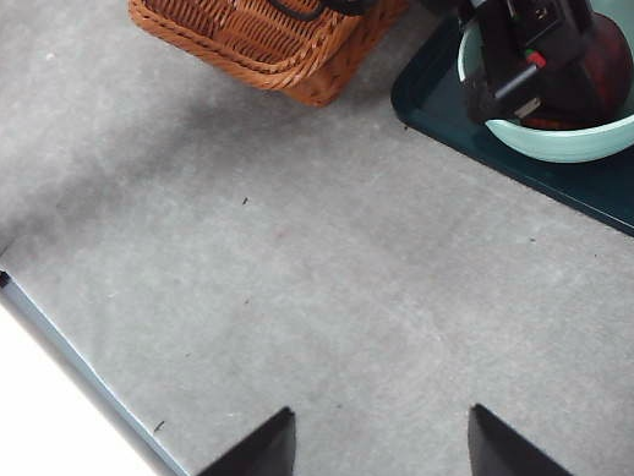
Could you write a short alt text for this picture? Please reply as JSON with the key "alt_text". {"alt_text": "View from above of a mottled grey surface with a brown wicker basket and a pale green bowl on a dark tray near the top edge, and black gripper fingers at the bottom."}
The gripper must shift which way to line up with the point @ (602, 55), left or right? right
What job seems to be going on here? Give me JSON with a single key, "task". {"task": "A black robotic device seems to be reaching into a bowl, perhaps to handle the dark reddish item in it."}
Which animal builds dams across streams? The beaver
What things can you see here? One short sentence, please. I can see a wicker basket, a pale green bowl holding something dark red, a dark tray, black robotic parts and a grey surface.
